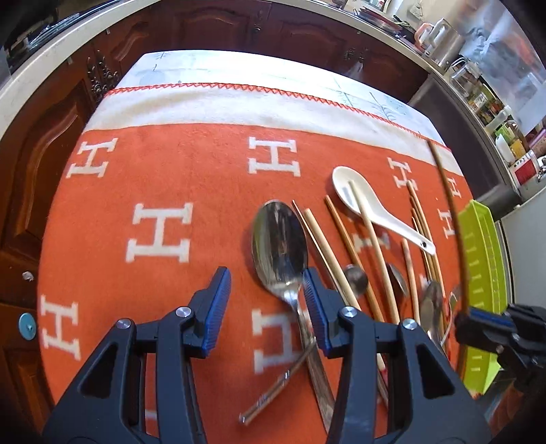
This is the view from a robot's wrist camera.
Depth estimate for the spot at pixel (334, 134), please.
22.4 cm
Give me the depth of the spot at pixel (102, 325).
9.6 cm
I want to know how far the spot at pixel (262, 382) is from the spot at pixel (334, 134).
25.1 cm
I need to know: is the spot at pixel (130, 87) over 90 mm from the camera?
Yes
